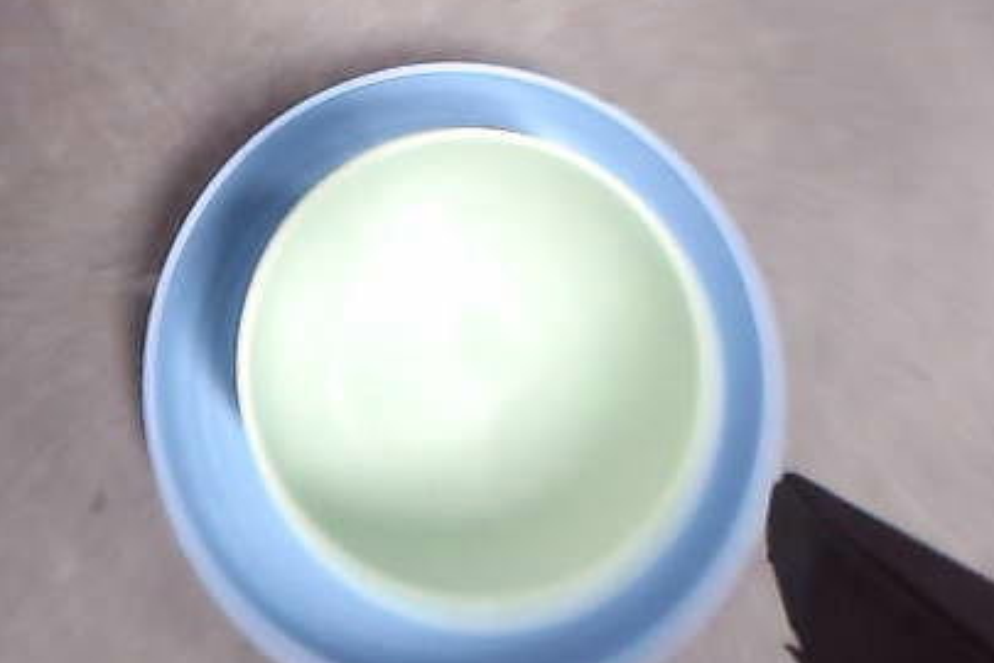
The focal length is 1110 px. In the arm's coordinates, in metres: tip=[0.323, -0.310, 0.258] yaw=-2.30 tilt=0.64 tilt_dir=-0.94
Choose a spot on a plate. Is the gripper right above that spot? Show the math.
Plate: pixel (202, 394)
Where the gripper would land: (254, 533)
Error right in the picture: about -0.018 m
Error up in the picture: about 0.041 m
Picture right, in the arm's axes = (cos(yaw), sin(yaw)) = (cos(-2.30), sin(-2.30)) = (-0.666, -0.746)
Picture up, in the arm's axes = (-sin(yaw), cos(yaw)) = (0.746, -0.666)
Move = error right * picture right + error up * picture up = -0.018 * (-0.666, -0.746) + 0.041 * (0.746, -0.666) = (0.043, -0.014) m
New position = tip + move = (0.323, -0.310) + (0.043, -0.014) = (0.366, -0.324) m
Distance to move = sqrt(0.043^2 + (-0.014)^2) = 0.045 m
Lined up (within 0.02 m)? 0.045 >= 0.02, so no
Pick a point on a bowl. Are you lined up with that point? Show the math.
Bowl: pixel (472, 367)
Where the gripper would land: (254, 533)
Error right in the picture: about 0.069 m
Error up in the picture: about 0.051 m
Picture right, in the arm's axes = (cos(yaw), sin(yaw)) = (cos(-2.30), sin(-2.30)) = (-0.666, -0.746)
Picture up, in the arm's axes = (-sin(yaw), cos(yaw)) = (0.746, -0.666)
Move = error right * picture right + error up * picture up = 0.069 * (-0.666, -0.746) + 0.051 * (0.746, -0.666) = (-0.008, -0.085) m
New position = tip + move = (0.323, -0.310) + (-0.008, -0.085) = (0.315, -0.395) m
Distance to move = sqrt((-0.008)^2 + (-0.085)^2) = 0.085 m
Lined up (within 0.02 m)? 0.085 >= 0.02, so no
